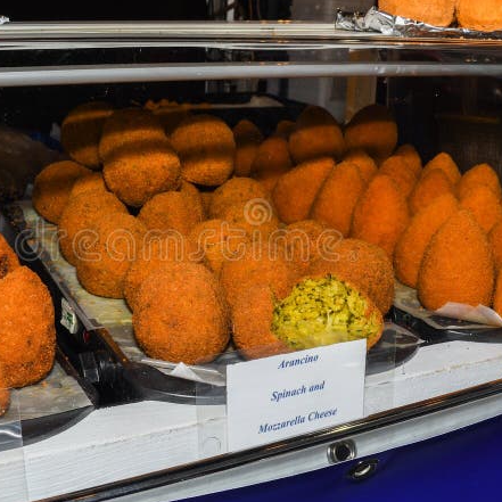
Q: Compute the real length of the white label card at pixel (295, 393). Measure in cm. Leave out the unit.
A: 8.0
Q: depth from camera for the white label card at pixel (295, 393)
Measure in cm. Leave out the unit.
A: 57.4
